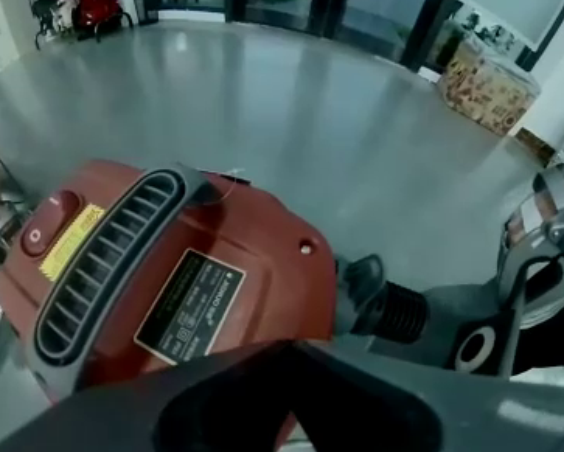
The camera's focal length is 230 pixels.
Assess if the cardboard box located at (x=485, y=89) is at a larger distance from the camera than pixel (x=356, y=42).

no

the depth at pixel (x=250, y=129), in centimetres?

82.1 cm

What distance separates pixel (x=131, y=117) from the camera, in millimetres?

828 mm

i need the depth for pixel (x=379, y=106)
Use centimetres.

99.1 cm

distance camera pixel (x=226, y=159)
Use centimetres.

73.3 cm

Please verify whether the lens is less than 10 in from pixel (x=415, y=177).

no

